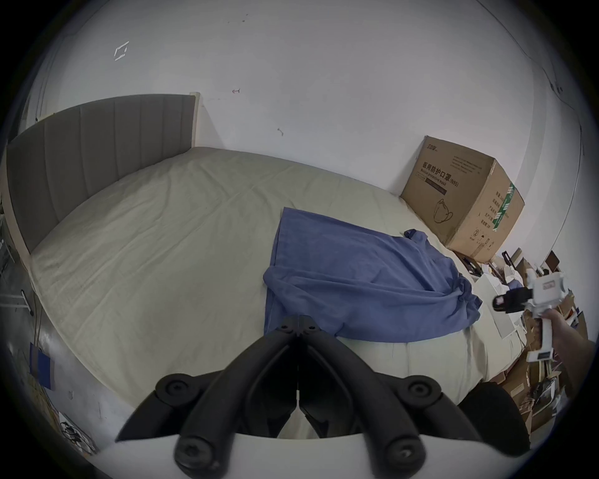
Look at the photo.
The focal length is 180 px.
Q1. In this image, is point column 168, row 261 over 10 centimeters away from the camera?
A1. yes

Q2. What's the range from the camera to point column 246, row 148?
A2. 101.5 centimeters.

Q3. which one closer to camera, point column 254, row 251 or point column 250, row 278?
A3. Point column 250, row 278 is in front.

